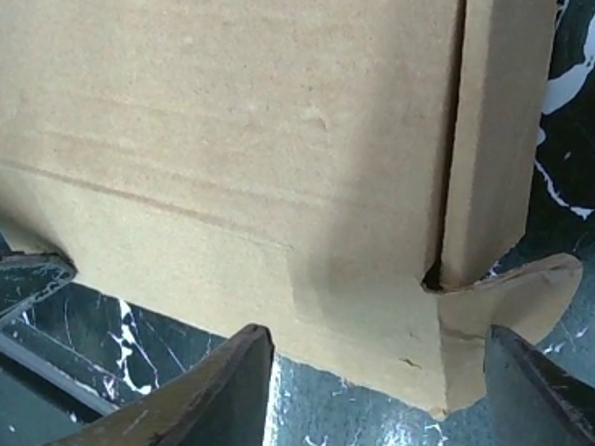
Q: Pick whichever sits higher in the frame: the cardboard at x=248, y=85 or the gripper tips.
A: the cardboard at x=248, y=85
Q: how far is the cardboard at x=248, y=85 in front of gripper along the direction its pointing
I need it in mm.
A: approximately 44 mm
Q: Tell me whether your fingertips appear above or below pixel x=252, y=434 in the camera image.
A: above
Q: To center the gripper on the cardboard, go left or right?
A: left
